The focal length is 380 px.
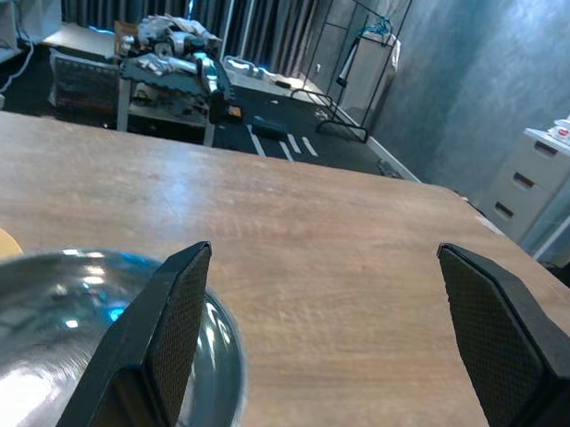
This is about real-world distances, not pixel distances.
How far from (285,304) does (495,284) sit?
280 millimetres

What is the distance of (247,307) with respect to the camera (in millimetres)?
335

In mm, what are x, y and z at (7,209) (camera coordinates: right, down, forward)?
(-261, -4, 352)

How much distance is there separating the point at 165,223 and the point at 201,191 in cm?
9.2

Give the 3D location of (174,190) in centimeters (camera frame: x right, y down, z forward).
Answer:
(-13.8, -2.9, 46.8)

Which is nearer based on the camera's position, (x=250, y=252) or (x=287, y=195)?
(x=250, y=252)

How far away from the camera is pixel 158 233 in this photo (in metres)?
0.39

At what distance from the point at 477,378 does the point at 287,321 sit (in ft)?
0.84

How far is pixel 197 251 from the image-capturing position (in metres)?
0.10

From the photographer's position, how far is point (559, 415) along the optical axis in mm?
71

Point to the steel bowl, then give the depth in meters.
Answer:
(89, 340), 0.246 meters

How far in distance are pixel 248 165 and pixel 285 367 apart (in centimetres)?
36.7

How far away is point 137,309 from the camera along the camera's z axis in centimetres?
7.8

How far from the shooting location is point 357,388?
29.3cm

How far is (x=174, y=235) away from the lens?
0.39 m

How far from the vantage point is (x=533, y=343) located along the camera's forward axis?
0.07 m

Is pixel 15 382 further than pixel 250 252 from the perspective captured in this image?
No

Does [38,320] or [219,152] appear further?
[219,152]
